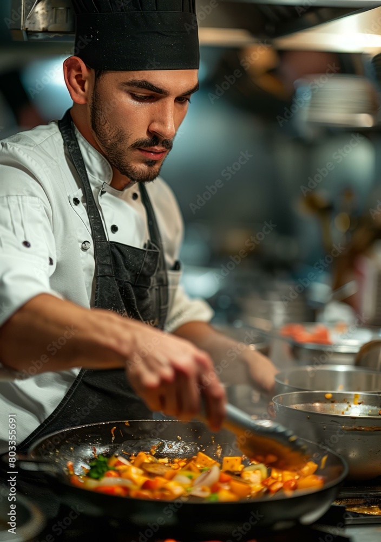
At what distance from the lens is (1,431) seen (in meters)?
1.19

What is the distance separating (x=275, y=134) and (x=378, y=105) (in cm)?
343

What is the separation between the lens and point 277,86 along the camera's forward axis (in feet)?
9.82

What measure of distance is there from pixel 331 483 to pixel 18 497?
1.73 feet

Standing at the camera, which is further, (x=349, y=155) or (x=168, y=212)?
(x=349, y=155)

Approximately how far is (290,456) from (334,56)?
146 centimetres

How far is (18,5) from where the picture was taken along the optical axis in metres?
1.34

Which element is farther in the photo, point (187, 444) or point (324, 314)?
point (324, 314)

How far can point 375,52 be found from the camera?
1.66 meters

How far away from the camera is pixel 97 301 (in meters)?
1.21

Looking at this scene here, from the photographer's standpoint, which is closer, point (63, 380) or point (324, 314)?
point (63, 380)

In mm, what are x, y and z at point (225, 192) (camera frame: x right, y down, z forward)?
(387, -867, 6512)

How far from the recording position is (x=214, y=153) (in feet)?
20.7

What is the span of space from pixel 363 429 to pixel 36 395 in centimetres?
63

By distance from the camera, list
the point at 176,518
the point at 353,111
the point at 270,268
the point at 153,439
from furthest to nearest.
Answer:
the point at 270,268, the point at 353,111, the point at 153,439, the point at 176,518

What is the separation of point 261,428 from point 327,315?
217cm

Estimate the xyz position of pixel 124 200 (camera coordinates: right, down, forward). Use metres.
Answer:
(-0.15, -0.16, 1.36)

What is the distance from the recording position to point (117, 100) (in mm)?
1154

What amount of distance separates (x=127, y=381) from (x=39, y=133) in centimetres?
58

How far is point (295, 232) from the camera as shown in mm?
6258

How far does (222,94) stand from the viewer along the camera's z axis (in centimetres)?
547

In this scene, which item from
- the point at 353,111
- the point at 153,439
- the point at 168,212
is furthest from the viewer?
the point at 353,111

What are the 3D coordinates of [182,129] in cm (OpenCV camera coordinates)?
(-9, -153, 634)
